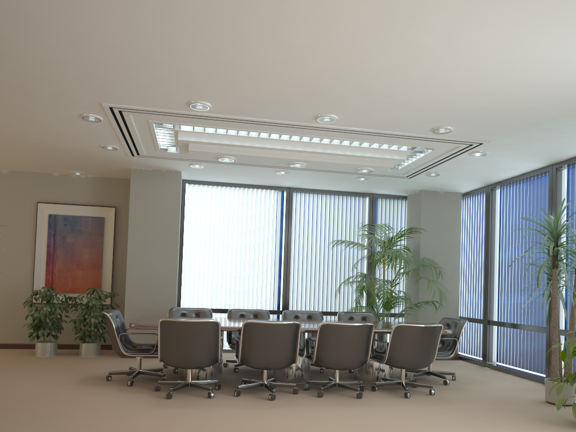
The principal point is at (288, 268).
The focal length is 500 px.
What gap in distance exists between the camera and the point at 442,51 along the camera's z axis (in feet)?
12.3

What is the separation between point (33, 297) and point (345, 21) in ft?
22.4

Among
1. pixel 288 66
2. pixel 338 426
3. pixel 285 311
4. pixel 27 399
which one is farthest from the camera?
pixel 285 311

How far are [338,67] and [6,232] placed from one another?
6890 mm

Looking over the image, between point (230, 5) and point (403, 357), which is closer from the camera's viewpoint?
point (230, 5)

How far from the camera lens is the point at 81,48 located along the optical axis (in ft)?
12.8

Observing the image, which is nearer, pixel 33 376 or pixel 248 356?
pixel 248 356

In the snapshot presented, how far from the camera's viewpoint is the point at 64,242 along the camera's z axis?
338 inches

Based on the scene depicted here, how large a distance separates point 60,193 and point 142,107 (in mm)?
4254

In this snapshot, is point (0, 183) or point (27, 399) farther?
point (0, 183)

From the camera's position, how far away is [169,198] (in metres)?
8.07

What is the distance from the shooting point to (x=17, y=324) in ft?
27.7

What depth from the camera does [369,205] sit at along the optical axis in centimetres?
941

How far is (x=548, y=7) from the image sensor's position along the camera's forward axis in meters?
3.11

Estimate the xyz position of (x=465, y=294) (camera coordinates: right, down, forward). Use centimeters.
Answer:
(329, 48, 920)

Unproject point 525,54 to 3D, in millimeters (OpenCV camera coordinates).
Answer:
(1786, -1616, 3736)

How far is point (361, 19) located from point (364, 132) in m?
2.42

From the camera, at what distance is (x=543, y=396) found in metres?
6.04

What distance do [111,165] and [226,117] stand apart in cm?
328

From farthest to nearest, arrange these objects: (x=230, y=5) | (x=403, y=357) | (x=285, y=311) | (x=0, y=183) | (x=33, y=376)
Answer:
1. (x=0, y=183)
2. (x=285, y=311)
3. (x=33, y=376)
4. (x=403, y=357)
5. (x=230, y=5)

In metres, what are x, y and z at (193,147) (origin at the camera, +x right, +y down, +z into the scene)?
(-1.16, -1.50, 6.11)

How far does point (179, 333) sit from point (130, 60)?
8.62ft

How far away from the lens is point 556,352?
5603 millimetres
